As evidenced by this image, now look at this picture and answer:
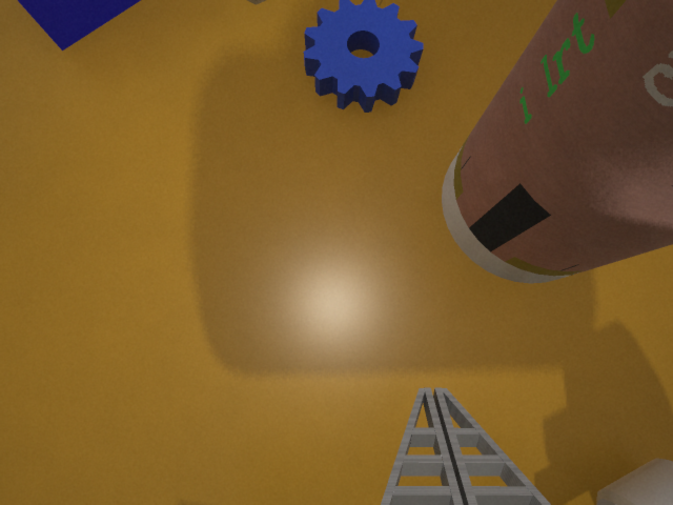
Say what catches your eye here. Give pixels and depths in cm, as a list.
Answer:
- gear (368, 37): 15.4 cm

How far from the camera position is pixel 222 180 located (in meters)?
0.146

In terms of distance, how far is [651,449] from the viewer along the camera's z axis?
0.415ft

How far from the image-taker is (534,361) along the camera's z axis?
13.2 cm

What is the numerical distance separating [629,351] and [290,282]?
0.119 metres

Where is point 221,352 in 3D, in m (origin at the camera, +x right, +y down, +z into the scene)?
(-0.039, 0.034, 0.131)

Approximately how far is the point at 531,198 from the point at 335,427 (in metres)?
0.090

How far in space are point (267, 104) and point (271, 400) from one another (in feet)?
0.361

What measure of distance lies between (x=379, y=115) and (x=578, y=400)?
0.406 ft

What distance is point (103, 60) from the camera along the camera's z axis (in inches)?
6.21

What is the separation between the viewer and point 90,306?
0.440 feet

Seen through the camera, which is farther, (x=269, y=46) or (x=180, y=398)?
(x=269, y=46)

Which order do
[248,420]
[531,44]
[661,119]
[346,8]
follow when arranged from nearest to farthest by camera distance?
1. [661,119]
2. [531,44]
3. [248,420]
4. [346,8]

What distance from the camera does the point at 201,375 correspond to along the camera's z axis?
129mm

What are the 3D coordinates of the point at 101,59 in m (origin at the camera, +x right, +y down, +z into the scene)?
(-0.095, -0.078, 0.158)

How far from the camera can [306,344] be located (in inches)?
5.21

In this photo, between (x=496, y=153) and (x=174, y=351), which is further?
(x=174, y=351)

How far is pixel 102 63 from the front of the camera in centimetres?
15.7
